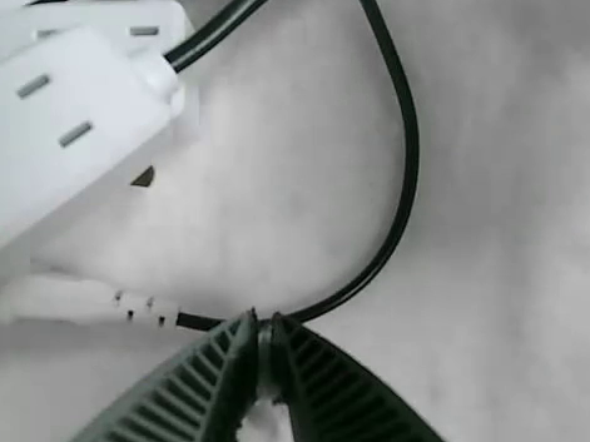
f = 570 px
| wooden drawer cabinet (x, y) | no wooden drawer cabinet visible |
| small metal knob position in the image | no small metal knob in this image |
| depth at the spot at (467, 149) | 14.1 centimetres |
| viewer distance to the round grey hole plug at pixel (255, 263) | can't see any round grey hole plug |
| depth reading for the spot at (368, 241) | 13.8 centimetres |
